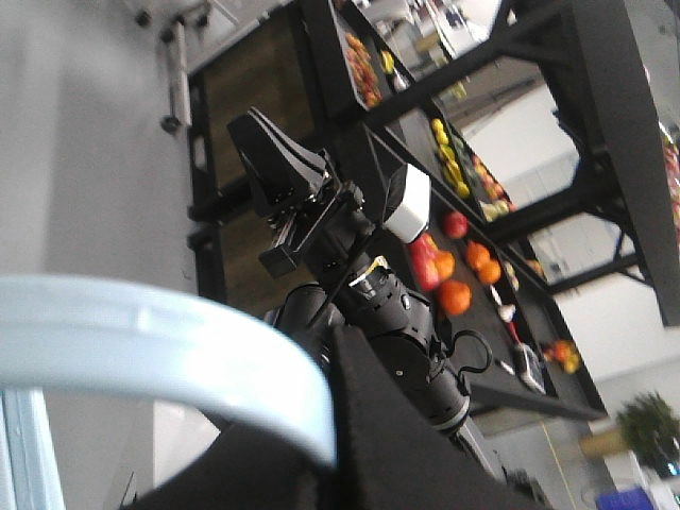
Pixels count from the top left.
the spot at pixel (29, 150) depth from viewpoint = 145.4 cm.
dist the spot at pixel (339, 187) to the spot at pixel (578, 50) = 101.3 cm.
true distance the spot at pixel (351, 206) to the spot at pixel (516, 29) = 99.6 cm.
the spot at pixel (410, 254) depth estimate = 137.4 cm.
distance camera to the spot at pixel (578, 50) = 117.3 cm.
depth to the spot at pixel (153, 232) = 171.8 cm.
